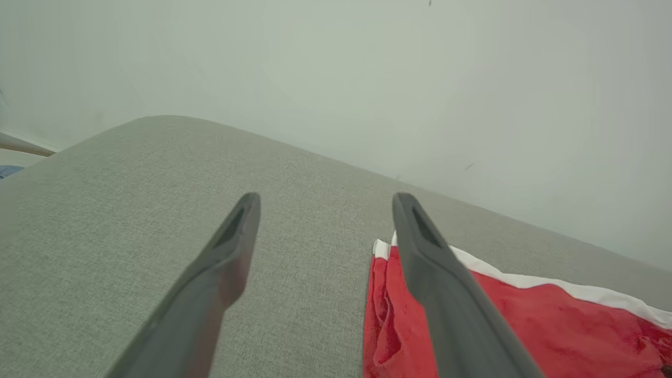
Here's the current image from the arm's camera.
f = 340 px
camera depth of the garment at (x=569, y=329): 25 cm
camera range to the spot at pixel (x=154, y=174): 32 cm
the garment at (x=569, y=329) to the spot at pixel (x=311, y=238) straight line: 21 cm
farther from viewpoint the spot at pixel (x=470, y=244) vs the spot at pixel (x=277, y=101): the spot at pixel (x=277, y=101)
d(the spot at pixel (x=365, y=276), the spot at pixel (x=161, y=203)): 19 cm
